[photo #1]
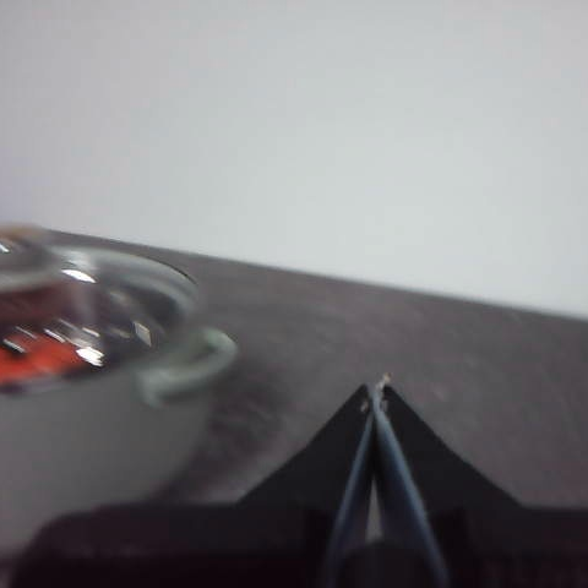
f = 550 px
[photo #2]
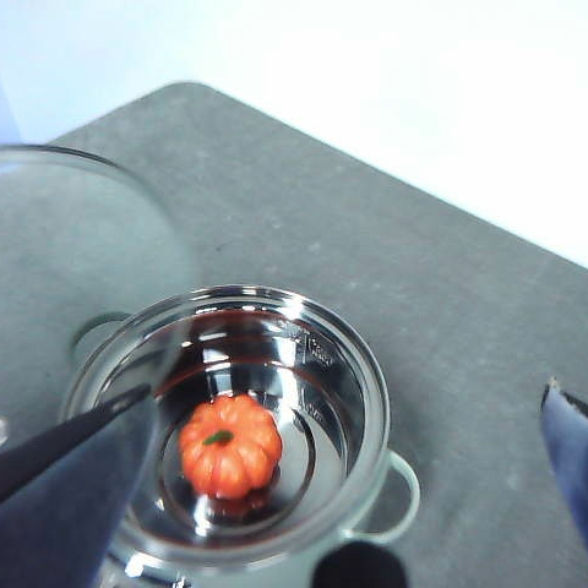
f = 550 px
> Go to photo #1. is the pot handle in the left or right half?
left
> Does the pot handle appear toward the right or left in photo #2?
right
